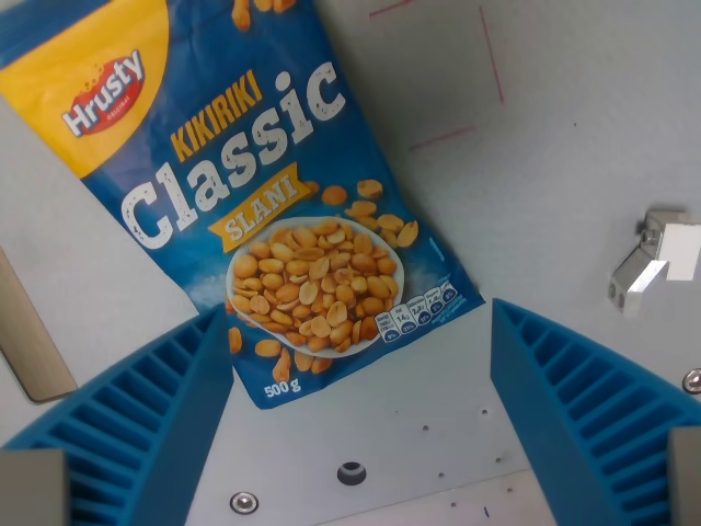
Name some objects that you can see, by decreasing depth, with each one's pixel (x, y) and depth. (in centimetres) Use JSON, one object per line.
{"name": "metal bracket", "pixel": [669, 241], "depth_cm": 33.4}
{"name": "blue peanut bag", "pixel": [229, 139], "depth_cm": 29.5}

